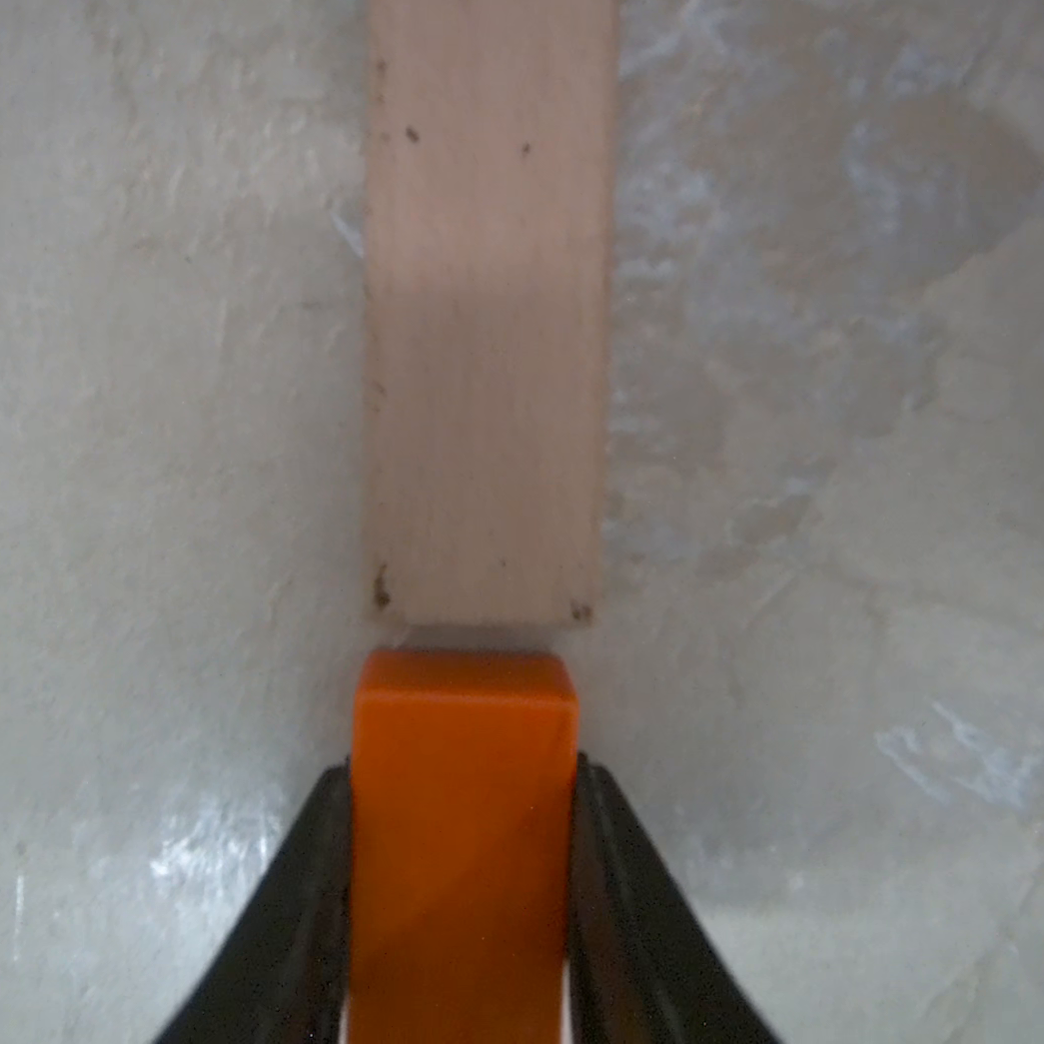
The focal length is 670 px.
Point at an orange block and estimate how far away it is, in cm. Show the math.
Location: (465, 721)
Endpoints: (353, 846), (567, 851)
Size in the image = √((567 − 353)² + (851 − 846)²) = 214 px
Physical size ≈ 2.7 cm
Distance = focal length × physical size ÷ size in the image = 670 × 2.7 ÷ 214 = 8.5 cm
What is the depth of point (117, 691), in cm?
9.9
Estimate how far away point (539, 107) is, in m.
0.079
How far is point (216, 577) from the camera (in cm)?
9.7
